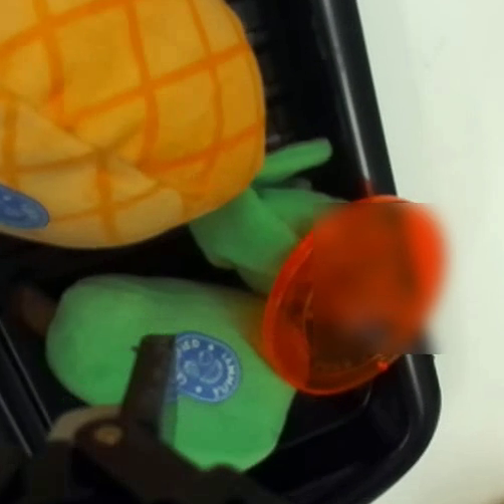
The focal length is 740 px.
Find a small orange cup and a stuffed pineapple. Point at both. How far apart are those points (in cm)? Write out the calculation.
Small orange cup: pixel (355, 293), depth ≈ 22.0 cm
Stuffed pineapple: pixel (64, 72), depth ≈ 13.8 cm
Difference in the image plane ≈ 8.2 cm
Depth difference = 22.0 - 13.8 = 8.2 cm
Distance = sqrt(difference in the image plane^2 + depth difference^2) = sqrt(8.2^2 + 8.2^2) = 11.6 cm
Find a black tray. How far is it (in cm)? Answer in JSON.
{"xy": [348, 63], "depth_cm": 20.8}
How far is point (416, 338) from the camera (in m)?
0.25
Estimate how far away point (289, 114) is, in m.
0.23
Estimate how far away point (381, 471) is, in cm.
27.7
